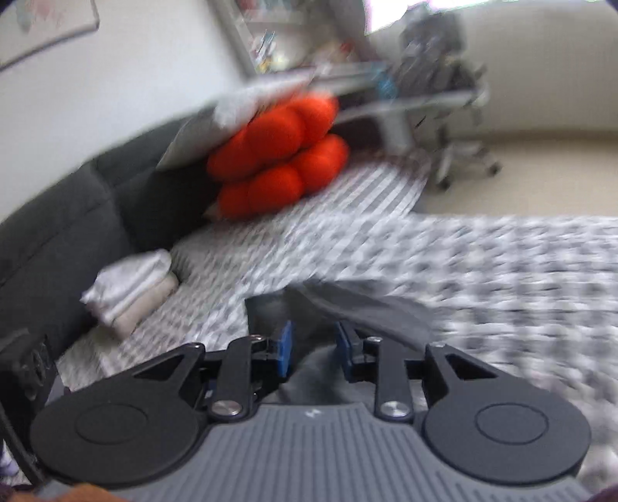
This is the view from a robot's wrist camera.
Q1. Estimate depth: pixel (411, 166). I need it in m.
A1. 0.688

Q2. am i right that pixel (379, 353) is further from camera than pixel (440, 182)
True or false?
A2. false

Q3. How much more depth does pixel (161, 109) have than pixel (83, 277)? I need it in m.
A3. 0.420

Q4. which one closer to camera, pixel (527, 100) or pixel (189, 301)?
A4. pixel (189, 301)

